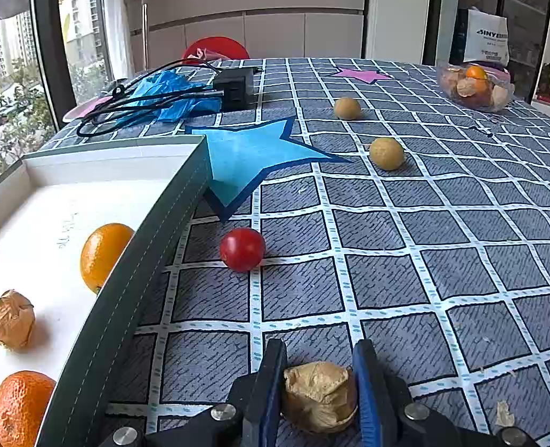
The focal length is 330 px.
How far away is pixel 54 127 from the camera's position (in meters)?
1.08

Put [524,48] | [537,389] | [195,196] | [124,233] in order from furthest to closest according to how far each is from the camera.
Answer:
[524,48], [195,196], [124,233], [537,389]

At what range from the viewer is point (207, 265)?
0.548 ft

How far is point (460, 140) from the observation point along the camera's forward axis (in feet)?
0.94

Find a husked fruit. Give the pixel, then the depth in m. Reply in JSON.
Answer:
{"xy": [320, 398], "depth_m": 0.089}

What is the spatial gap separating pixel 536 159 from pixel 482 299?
0.25 meters

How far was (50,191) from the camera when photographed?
9.75 inches

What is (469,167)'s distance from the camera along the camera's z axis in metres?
0.24

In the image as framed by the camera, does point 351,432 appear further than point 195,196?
No

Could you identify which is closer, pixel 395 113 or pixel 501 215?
pixel 501 215

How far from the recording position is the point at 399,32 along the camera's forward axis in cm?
129.0

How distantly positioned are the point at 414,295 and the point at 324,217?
70 millimetres

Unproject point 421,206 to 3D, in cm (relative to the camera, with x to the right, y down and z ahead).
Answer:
(9.4, -1.3, 19.8)

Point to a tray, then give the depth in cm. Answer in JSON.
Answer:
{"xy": [129, 273], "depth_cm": 13.3}

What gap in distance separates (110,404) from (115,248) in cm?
6.8

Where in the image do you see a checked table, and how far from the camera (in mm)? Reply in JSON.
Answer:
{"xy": [486, 235], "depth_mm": 171}

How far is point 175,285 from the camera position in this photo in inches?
6.23

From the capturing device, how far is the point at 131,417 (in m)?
0.10

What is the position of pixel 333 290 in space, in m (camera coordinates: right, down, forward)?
(0.027, 0.031, 0.148)

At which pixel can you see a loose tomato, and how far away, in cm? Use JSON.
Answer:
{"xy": [242, 249], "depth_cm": 15.4}

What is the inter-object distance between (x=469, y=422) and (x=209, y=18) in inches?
65.37
